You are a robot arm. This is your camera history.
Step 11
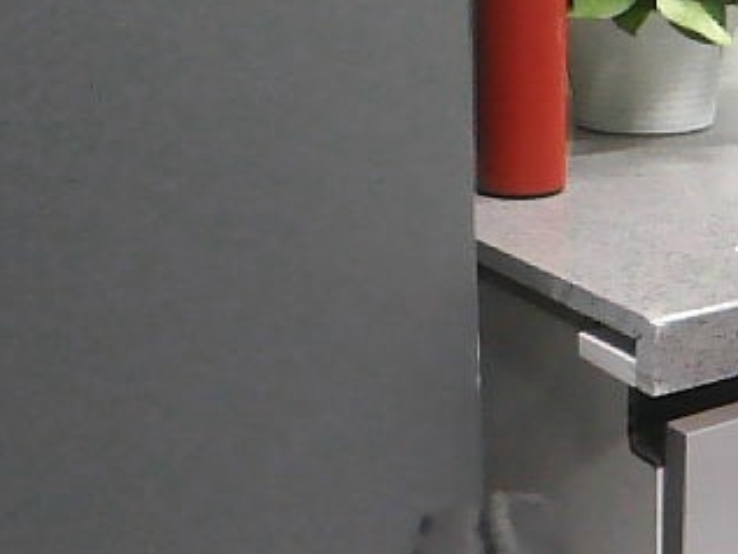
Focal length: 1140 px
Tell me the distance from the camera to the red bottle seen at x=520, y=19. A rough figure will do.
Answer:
847 mm
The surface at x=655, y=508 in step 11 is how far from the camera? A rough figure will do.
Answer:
669 mm
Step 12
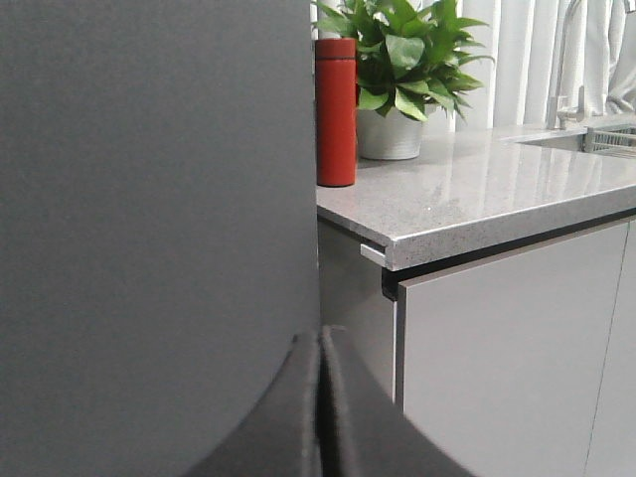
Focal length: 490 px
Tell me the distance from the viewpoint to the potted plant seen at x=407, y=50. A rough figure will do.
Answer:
993 mm
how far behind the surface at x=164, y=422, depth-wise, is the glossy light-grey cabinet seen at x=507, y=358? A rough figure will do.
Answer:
356 mm
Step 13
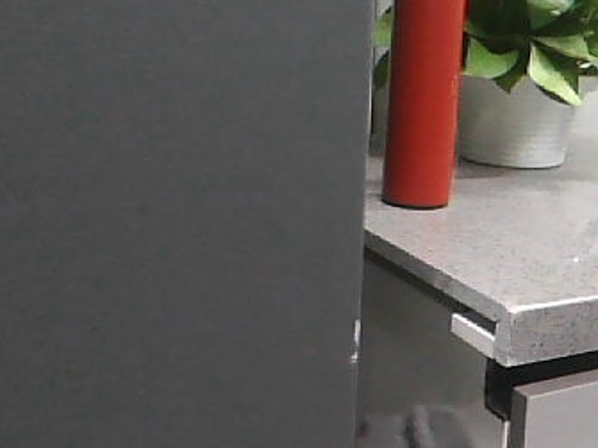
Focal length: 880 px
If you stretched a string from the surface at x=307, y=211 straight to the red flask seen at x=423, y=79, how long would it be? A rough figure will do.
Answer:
442 mm
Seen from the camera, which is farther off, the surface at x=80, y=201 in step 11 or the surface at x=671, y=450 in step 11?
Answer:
The surface at x=671, y=450 in step 11
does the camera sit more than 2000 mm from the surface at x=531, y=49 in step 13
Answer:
No
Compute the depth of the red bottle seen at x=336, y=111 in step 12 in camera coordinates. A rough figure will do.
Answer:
854 mm
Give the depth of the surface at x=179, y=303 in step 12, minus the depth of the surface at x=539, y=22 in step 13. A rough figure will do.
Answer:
-516 mm
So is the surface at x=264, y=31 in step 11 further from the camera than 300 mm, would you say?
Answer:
Yes
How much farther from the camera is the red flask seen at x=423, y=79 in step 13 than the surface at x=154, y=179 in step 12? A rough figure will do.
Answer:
429 mm
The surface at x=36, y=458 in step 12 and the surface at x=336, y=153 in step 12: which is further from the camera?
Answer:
The surface at x=336, y=153 in step 12
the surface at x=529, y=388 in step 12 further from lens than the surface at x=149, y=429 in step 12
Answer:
Yes
